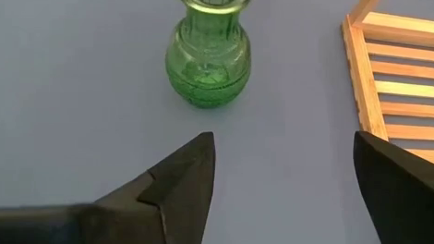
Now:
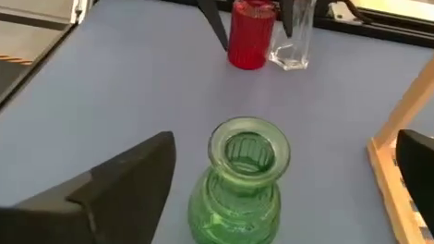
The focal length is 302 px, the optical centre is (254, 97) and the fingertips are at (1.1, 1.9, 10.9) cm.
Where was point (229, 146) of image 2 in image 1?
out of view
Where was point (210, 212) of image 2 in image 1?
[184, 55]
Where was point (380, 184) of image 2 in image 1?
[349, 56]
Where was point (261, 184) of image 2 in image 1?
[229, 15]
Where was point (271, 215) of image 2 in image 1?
[242, 57]
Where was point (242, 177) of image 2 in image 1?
[210, 7]
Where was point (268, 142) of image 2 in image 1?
out of view
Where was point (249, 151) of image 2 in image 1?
out of view
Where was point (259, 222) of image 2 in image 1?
[230, 62]
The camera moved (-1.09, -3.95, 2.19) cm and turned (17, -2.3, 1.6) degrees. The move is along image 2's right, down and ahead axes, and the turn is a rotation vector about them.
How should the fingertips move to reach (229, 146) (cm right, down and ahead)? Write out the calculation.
Same point in image 1: out of view, so can't triangulate
Depth ≈ 18.6 cm
Right of the camera = (x - centre x) * depth / focal length = (229 - 254) * 18.6 / 302 = -1.5 cm
Down from the camera = (y - centre y) * depth / focal length = (146 - 97) * 18.6 / 302 = 3.0 cm
From the fingertips = (right, down, depth) - fingertips = (-1.5, 3.0, 18.6) - (1.1, 1.9, 10.9) = (-2.6, 1.1, 7.7) cm
If I closed now, would that point be between the fingertips? no
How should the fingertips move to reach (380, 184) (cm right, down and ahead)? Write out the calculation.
Same point in image 1: (349, 56)
Lens distortion: small
With the camera's turn undone = (349, 56) rotated by (-17, 2.3, -1.6) degrees = (363, 143)
Disparity in y = 143 - 184 = -41 px
Pixels from centre = 143 - 97 = 46 px
Depth = (focal length * move down - pixels from centre * move ahead) / disparity = (302 * (-3.95) - 46 * 2.19) / (-41) = (-1192.9 - 100.74) / (-41) = -1293.64 / (-41) = 31.6 cm
Right of the camera ≈ 13.3 cm
Down from the camera ≈ 9.2 cm
From the fingertips = (right, down, depth) - fingertips = (13.3, 9.2, 31.6) - (1.1, 1.9, 10.9) = (12.2, 7.3, 20.7) cm
If I closed now, would that point be between the fingertips? no
